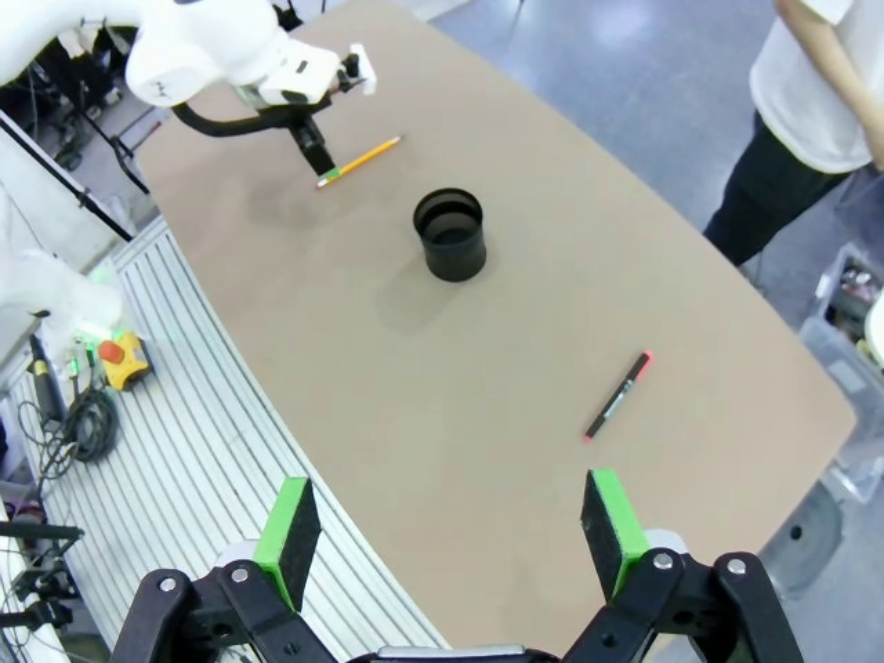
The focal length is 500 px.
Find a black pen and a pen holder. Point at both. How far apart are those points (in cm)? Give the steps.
Black pen: pixel (645, 358), depth ≈ 58.3 cm
Pen holder: pixel (446, 213), depth ≈ 61.8 cm
Gap across the image ≈ 30.5 cm
Depth gap = 61.8 - 58.3 = 3.5 cm
Total distance = √(gap across the image² + depth gap²) = √(30.5² + 3.5²) = 30.7 cm
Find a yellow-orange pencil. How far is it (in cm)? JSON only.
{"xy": [369, 155], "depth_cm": 73.2}
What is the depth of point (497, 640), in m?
0.51
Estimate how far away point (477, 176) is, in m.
0.70
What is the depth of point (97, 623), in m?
0.68
